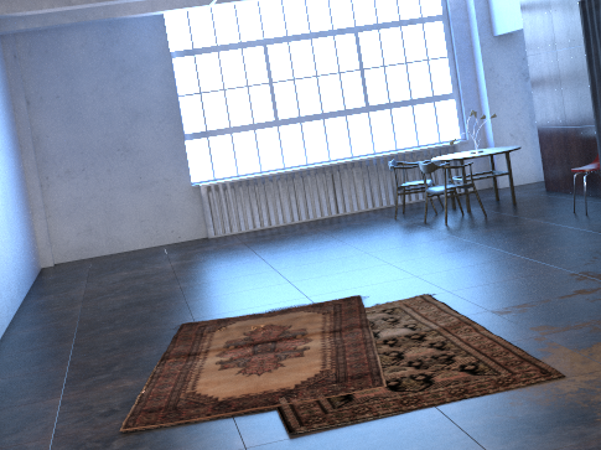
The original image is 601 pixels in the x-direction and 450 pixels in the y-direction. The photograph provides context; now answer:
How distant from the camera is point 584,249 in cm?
1074

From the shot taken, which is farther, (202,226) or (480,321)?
(202,226)

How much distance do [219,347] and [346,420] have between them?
2.66m

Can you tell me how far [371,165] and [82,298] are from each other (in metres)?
6.24

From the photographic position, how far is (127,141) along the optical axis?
17.4 meters

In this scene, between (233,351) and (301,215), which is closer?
(233,351)

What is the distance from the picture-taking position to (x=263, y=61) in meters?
17.7

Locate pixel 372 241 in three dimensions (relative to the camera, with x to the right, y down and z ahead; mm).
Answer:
(921, 204, 13984)

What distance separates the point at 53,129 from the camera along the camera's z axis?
17.2 meters

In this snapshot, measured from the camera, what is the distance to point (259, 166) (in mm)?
17838

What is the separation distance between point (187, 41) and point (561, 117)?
238 inches

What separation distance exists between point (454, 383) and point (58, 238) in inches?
459

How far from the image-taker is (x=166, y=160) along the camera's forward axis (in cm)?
1749

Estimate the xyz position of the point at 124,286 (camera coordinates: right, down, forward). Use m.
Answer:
(-2.11, 0.74, 13.46)

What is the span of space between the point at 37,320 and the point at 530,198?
738 cm

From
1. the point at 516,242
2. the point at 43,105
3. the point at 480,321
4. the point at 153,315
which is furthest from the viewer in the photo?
the point at 43,105

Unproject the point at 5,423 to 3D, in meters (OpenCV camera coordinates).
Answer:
(-1.99, 1.34, 7.65)

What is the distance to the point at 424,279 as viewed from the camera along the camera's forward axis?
34.6 ft

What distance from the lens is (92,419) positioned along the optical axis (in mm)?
7351

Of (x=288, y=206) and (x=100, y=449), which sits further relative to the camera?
(x=288, y=206)

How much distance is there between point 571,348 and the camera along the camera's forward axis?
7.05 meters

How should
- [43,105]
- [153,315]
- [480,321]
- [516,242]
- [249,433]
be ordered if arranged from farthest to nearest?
1. [43,105]
2. [516,242]
3. [153,315]
4. [480,321]
5. [249,433]

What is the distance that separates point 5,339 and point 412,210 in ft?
24.6
